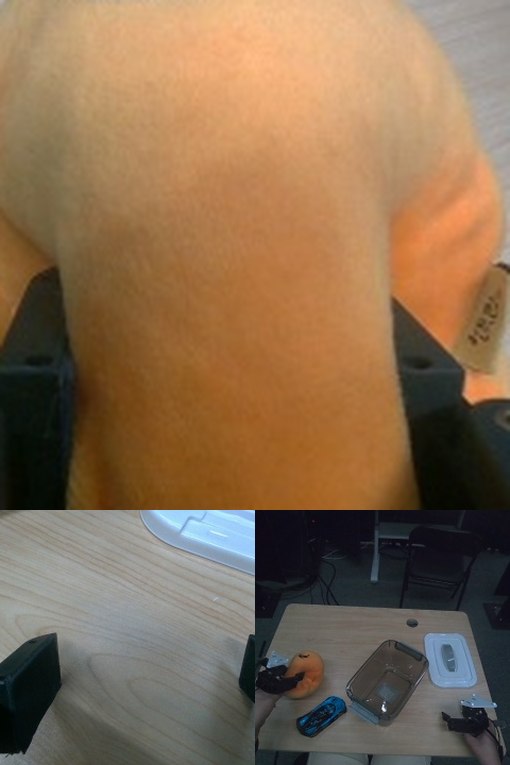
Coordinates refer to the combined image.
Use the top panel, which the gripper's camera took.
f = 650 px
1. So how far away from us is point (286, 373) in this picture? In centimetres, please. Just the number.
7.6
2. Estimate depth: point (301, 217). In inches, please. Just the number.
3.2
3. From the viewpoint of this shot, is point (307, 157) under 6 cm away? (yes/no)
no
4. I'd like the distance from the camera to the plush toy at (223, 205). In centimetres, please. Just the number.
7.9
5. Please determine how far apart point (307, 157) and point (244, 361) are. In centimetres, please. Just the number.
2.6
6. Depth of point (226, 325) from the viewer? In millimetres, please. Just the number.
77
